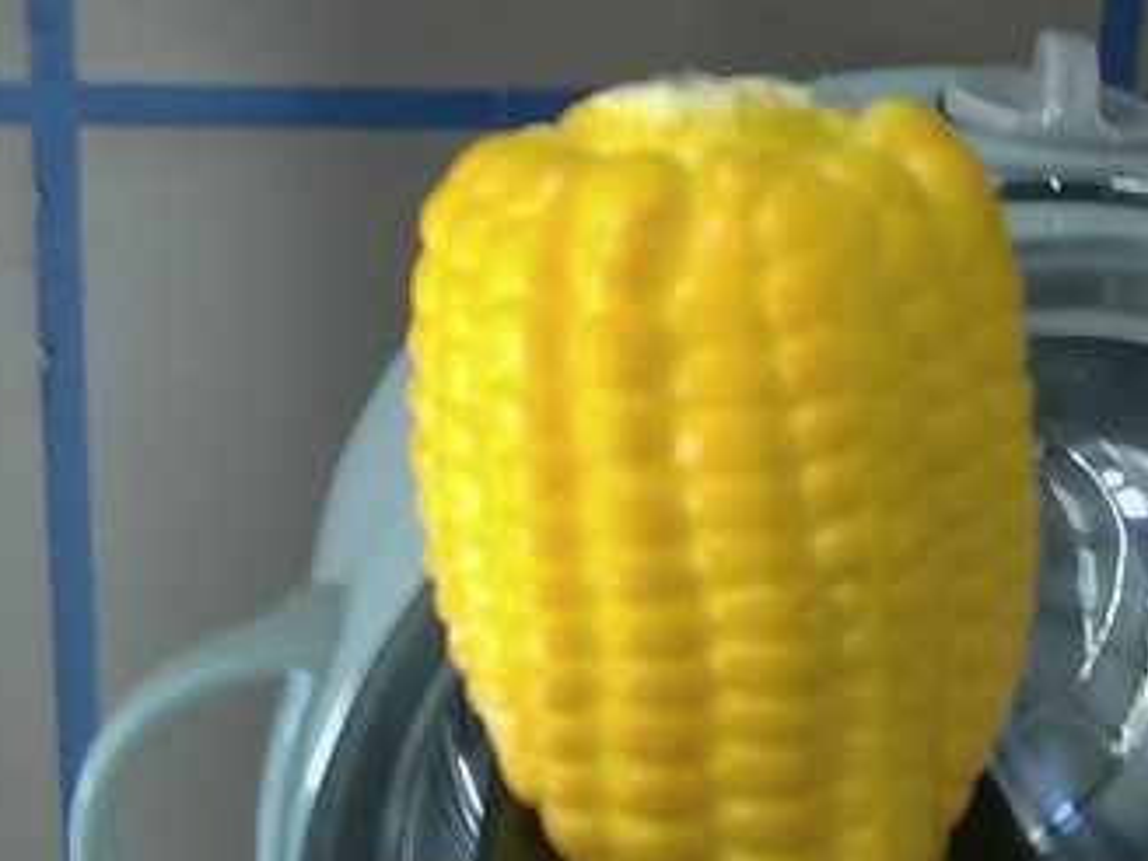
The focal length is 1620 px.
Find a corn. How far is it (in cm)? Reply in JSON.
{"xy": [726, 449], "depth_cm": 11.7}
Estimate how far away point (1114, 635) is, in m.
0.366
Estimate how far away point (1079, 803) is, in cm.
36.8
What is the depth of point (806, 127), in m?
0.130
